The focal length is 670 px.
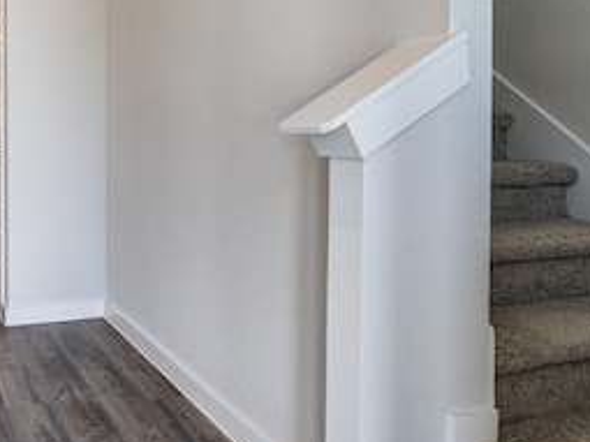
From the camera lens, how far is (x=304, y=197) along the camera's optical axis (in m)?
1.94

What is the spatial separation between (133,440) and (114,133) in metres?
1.55

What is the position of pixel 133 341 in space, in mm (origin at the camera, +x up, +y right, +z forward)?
(-558, -761, 3128)

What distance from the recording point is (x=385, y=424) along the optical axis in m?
1.50

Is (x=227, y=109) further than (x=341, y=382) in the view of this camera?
Yes

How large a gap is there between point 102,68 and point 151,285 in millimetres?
1205

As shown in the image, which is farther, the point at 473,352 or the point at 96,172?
the point at 96,172

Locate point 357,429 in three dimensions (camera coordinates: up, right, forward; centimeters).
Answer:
(-40, 10, 146)

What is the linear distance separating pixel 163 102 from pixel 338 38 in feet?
3.75

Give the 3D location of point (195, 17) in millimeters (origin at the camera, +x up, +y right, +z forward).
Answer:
(756, -363, 2396)

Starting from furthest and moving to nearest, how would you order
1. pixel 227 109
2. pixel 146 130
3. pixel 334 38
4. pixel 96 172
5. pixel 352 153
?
1. pixel 96 172
2. pixel 146 130
3. pixel 227 109
4. pixel 334 38
5. pixel 352 153

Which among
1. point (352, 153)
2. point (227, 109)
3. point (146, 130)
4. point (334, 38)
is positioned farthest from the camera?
point (146, 130)

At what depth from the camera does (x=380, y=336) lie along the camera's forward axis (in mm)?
1451

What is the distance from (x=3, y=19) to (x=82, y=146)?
79cm

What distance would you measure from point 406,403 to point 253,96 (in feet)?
3.35

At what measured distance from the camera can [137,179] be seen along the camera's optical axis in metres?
3.00

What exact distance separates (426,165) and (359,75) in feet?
0.77

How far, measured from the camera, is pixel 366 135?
1356 mm

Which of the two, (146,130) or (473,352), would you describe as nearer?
(473,352)

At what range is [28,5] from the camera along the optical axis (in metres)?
3.07

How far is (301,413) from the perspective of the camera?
2024mm

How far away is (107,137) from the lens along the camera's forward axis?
3.36 meters

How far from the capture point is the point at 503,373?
5.82 ft
